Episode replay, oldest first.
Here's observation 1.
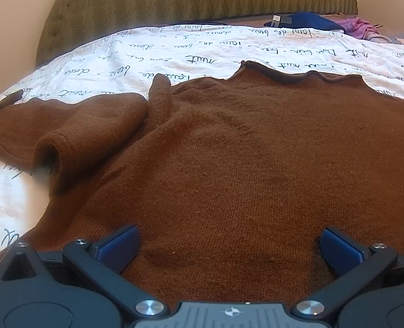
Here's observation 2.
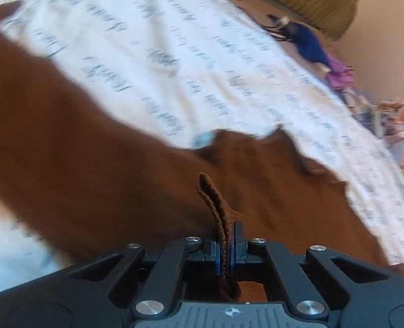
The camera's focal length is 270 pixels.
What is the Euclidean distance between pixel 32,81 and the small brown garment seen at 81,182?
about 7.7 cm
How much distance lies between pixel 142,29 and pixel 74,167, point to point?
about 17.6 cm
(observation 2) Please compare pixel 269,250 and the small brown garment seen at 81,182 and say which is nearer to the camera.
pixel 269,250
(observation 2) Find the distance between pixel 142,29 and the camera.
about 25.6 cm
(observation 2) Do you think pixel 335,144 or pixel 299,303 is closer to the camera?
pixel 299,303
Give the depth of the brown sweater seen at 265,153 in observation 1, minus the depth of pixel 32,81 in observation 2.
4.6 cm
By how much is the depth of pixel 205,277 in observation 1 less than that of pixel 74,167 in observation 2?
3.2 cm
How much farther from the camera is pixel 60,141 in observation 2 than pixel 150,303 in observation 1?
8.7 cm
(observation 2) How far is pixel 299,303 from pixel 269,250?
about 3.5 cm
